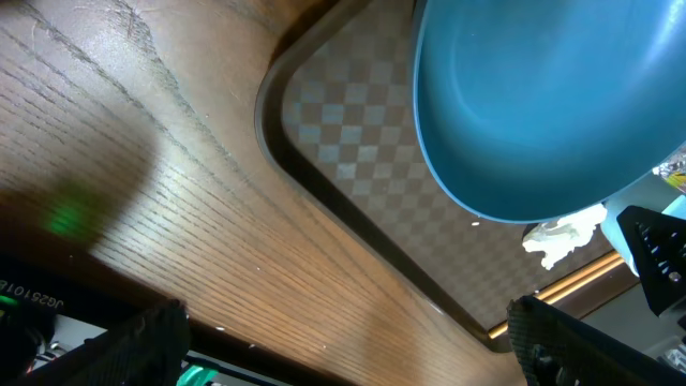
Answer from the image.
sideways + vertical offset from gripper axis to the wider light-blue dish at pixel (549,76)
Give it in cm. Right by 12.8 centimeters / up by 4.3 centimeters.
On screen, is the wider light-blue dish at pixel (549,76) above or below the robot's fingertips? Above.
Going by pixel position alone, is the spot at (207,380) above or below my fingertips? Below.
